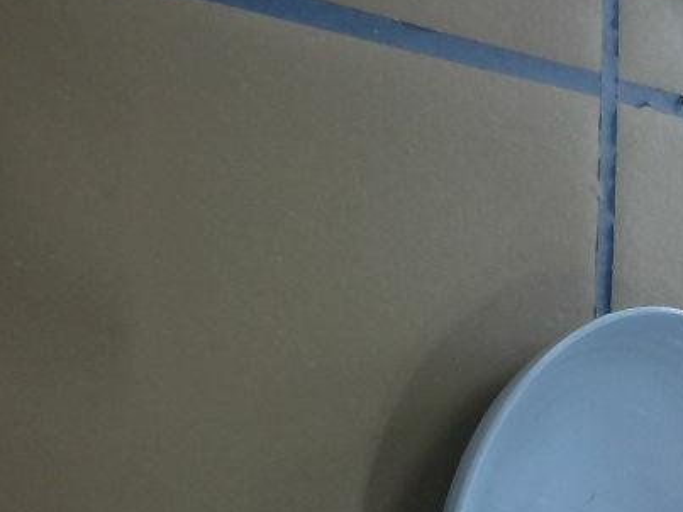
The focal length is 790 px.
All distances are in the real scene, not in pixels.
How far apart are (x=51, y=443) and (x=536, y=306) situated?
0.575ft

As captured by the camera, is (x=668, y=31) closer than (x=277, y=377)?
No

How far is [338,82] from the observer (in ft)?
0.85

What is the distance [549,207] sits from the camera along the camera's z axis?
0.993 ft

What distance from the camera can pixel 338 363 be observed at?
0.843 feet

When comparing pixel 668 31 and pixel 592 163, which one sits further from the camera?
pixel 668 31

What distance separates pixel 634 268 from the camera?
32.4cm

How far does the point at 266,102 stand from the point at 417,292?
0.08m

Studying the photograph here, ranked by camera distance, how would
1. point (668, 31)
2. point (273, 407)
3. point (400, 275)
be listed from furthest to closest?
point (668, 31) > point (400, 275) > point (273, 407)

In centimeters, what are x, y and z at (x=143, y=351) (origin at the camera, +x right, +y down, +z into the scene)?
(-5.6, 2.7, 22.8)

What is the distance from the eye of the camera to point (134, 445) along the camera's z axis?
226 mm

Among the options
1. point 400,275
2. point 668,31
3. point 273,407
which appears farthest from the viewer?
point 668,31

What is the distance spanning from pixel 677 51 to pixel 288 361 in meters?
0.23

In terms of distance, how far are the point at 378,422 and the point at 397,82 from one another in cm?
11.6

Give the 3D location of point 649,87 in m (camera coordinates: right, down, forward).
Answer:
(0.132, -0.073, 0.331)

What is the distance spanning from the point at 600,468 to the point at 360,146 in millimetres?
160

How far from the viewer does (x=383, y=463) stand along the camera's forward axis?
26.4cm

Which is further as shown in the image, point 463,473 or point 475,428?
point 475,428

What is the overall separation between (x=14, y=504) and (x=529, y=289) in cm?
18.6

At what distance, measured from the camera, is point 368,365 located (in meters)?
0.26

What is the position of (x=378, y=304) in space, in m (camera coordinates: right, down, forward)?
(0.013, 0.016, 0.265)

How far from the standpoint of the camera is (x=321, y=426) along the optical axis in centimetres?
25.4

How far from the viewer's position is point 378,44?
267mm
